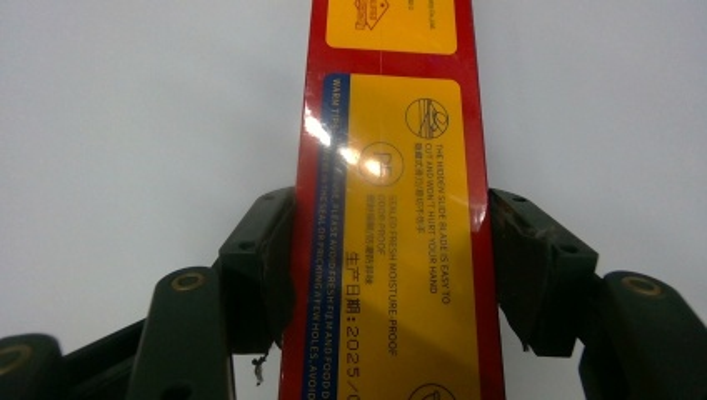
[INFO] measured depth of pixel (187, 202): 15 cm
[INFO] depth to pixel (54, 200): 15 cm
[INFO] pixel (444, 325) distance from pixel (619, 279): 3 cm
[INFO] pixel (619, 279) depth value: 6 cm
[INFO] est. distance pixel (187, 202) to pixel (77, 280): 5 cm
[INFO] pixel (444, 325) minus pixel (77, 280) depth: -6 cm
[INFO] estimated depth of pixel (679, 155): 17 cm
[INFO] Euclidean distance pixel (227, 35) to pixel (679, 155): 22 cm
